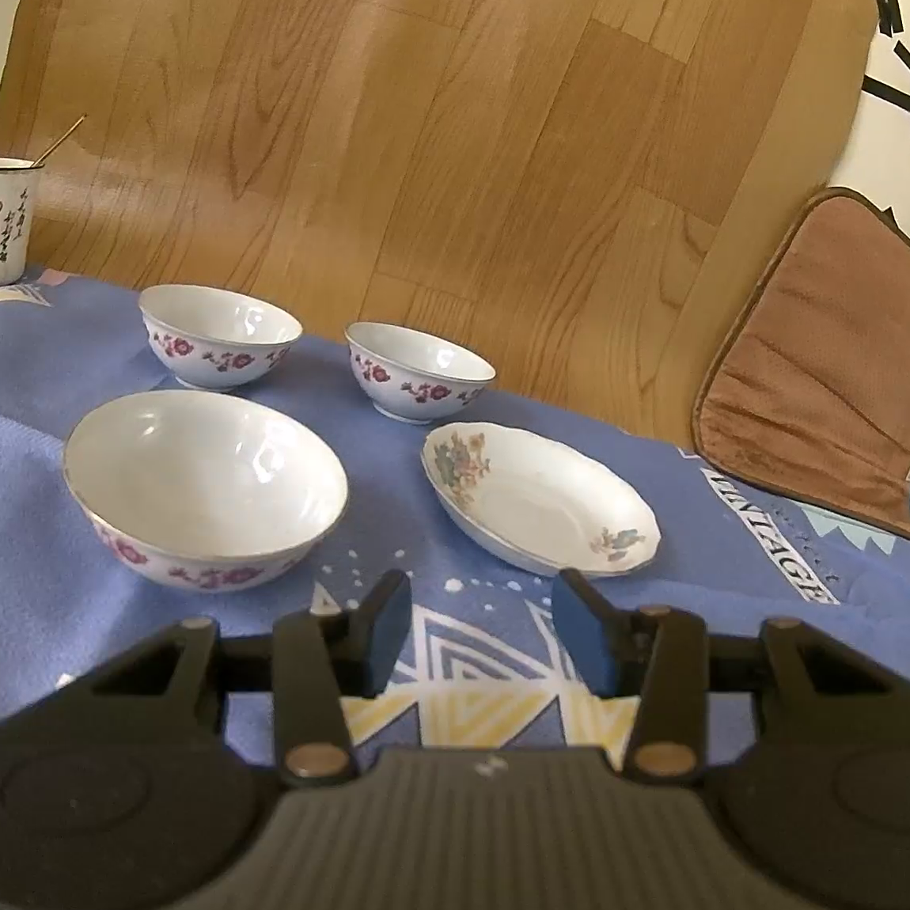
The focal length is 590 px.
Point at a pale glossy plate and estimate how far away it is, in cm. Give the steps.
Location: (539, 504)
Edges: (422, 461), (656, 548)
Apparent size = √((656 − 422)² + (548 − 461)²) = 250 px
True size ≈ 11.1 cm
Depth = focal length × true size / apparent size = 590 × 11.1 / 250 = 26.2 cm
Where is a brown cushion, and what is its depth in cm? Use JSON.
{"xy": [829, 390], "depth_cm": 54.0}
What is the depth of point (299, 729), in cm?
6.2
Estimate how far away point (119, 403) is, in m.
0.17
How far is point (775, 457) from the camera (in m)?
0.53
